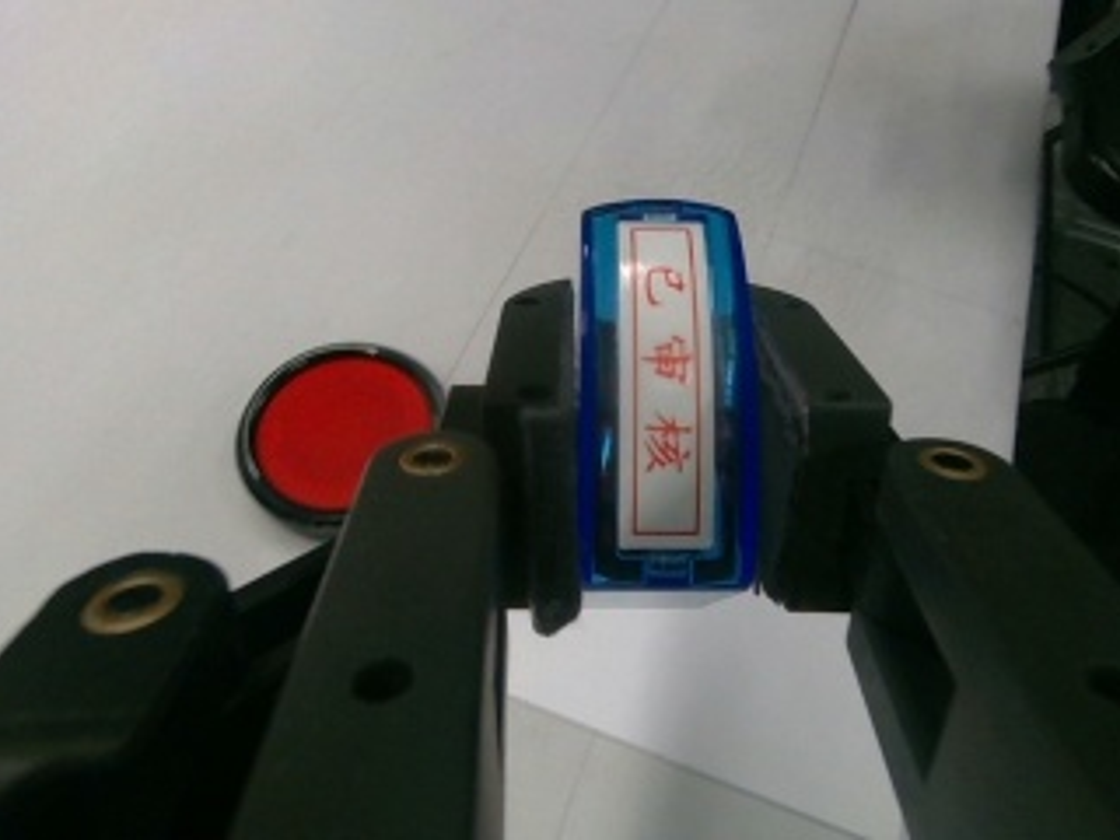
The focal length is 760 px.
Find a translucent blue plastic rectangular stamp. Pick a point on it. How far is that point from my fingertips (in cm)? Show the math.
Where the fingertips would meet: at (631, 387), depth ~ 10.8 cm
Translucent blue plastic rectangular stamp: at (666, 376), depth ~ 10.0 cm
Ahead = object depth - fingertip depth = 10.0 - 10.8 = -0.8 cm
Right of the fingertips ~ 0.4 cm
Down from the fingertips ~ -0.1 cm
Straight-line distance = sqrt(ahead**2 + right**2 + down**2) = sqrt((-0.8)**2 + 0.4**2 + (-0.1)**2) = 0.9 cm
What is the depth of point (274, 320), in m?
0.28
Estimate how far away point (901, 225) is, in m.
0.33
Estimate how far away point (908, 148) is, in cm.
35.2
